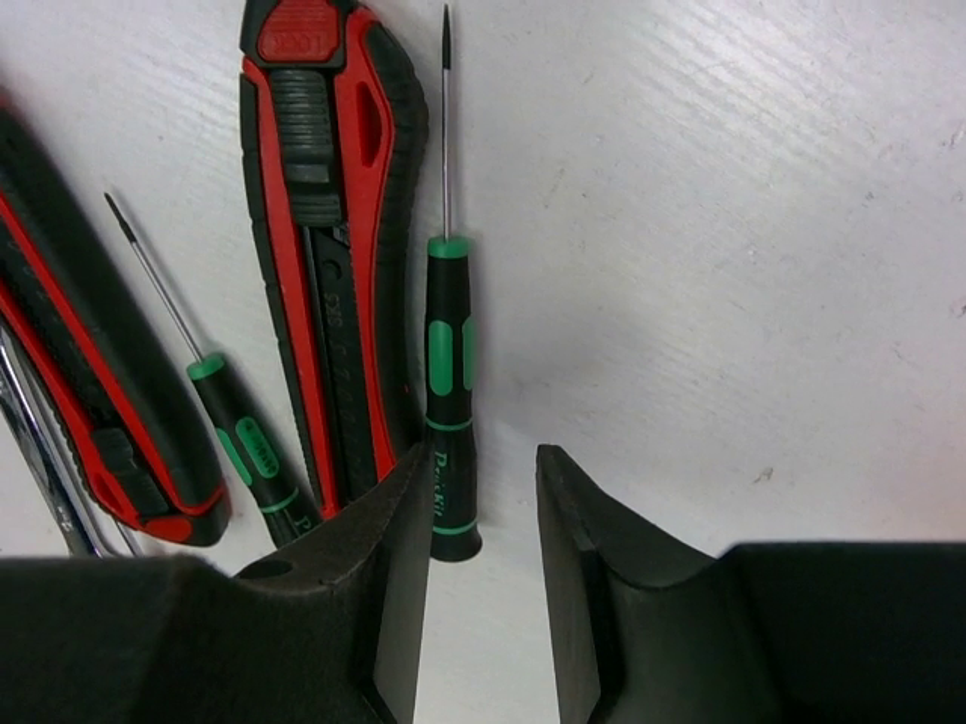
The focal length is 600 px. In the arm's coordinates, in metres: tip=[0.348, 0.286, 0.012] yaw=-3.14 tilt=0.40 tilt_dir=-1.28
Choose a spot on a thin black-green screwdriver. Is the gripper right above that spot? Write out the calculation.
Thin black-green screwdriver: pixel (450, 340)
Spot straight below the gripper: (493, 408)
Offset right in the image ≈ -0.009 m
Offset up in the image ≈ 0.027 m
Image right, in the arm's axes = (cos(yaw), sin(yaw)) = (cos(-3.14), sin(-3.14)) = (-1.000, -0.002)
Image up, in the arm's axes = (-sin(yaw), cos(yaw)) = (0.002, -1.000)
Move = offset right · image right + offset up · image up = -0.009 · (-1.000, -0.002) + 0.027 · (0.002, -1.000) = (0.009, -0.027) m
New position = tip + move = (0.348, 0.286) + (0.009, -0.027) = (0.357, 0.259) m
Distance to move = √(0.009² + (-0.027)²) = 0.028 m
Lined up (within 0.02 m)? 0.028 ≥ 0.02, so no
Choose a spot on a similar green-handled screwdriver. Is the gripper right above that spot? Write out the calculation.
Similar green-handled screwdriver: pixel (290, 513)
Spot straight below the gripper: (493, 408)
Offset right in the image ≈ -0.063 m
Offset up in the image ≈ -0.037 m
Image right, in the arm's axes = (cos(yaw), sin(yaw)) = (cos(-3.14), sin(-3.14)) = (-1.000, -0.002)
Image up, in the arm's axes = (-sin(yaw), cos(yaw)) = (0.002, -1.000)
Move = offset right · image right + offset up · image up = -0.063 · (-1.000, -0.002) + (-0.037) · (0.002, -1.000) = (0.063, 0.037) m
New position = tip + move = (0.348, 0.286) + (0.063, 0.037) = (0.411, 0.323) m
Distance to move = √(0.063² + 0.037²) = 0.073 m
Lined up (within 0.02 m)? 0.073 ≥ 0.02, so no
